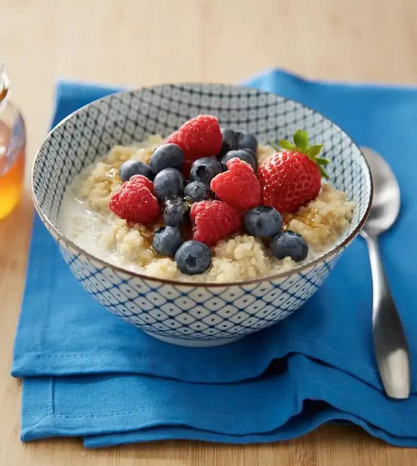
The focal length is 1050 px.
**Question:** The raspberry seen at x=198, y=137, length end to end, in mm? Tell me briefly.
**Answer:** Along its longest axis, the raspberry seen at x=198, y=137 measures 24 millimeters.

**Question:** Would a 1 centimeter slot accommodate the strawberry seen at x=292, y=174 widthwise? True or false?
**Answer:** false

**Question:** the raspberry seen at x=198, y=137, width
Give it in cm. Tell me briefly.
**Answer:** The width across the raspberry seen at x=198, y=137 works out to 1.7 centimeters.

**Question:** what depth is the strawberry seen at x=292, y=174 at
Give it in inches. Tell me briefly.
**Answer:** Relative to the camera, the strawberry seen at x=292, y=174 sits at a depth of 17.1 inches.

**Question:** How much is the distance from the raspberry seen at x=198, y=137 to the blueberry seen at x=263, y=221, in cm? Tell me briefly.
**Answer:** Straight-line distance, the raspberry seen at x=198, y=137 to the blueberry seen at x=263, y=221: 5.4 centimeters.

